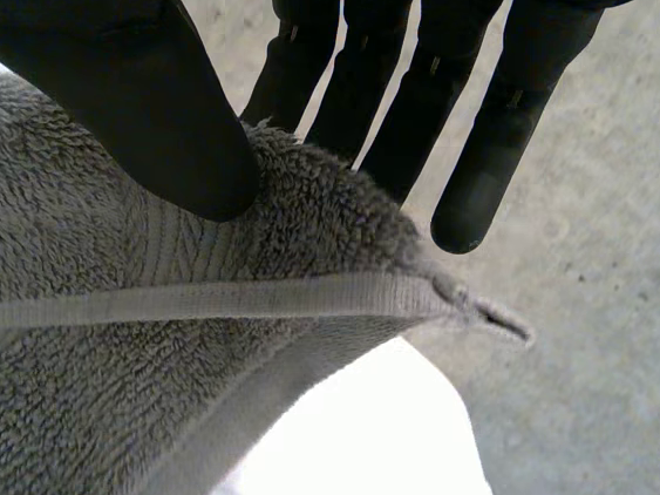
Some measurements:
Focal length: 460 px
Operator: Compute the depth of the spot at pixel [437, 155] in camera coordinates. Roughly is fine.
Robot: 560 millimetres
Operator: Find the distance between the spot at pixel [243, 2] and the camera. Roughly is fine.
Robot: 550 millimetres
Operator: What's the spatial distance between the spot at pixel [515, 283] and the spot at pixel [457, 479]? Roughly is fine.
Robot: 261 millimetres
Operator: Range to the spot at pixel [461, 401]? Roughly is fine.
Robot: 596 millimetres
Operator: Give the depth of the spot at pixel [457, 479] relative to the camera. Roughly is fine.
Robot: 425 millimetres
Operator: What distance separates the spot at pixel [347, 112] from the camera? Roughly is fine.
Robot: 139 millimetres
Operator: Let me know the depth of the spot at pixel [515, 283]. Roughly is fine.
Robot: 589 millimetres
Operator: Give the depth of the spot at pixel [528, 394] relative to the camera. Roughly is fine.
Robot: 625 millimetres
